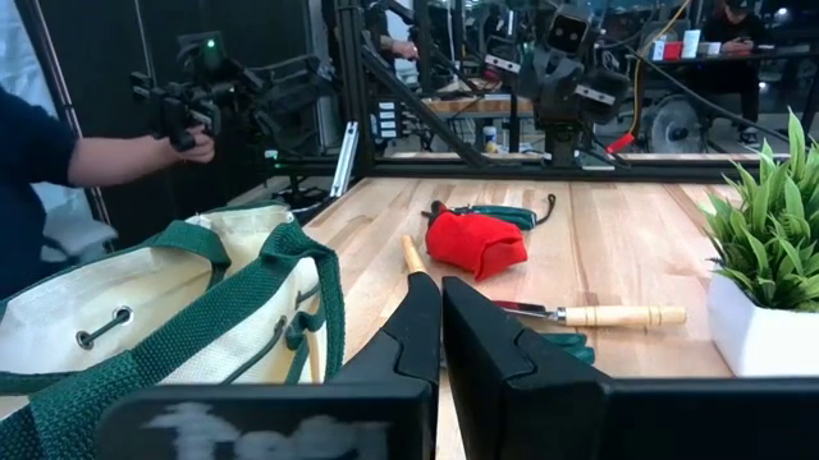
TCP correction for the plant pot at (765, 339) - Right 0.220 m, down 0.104 m.
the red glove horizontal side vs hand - Right.
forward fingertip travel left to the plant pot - 0.127 m.
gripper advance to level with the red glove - 0.298 m.
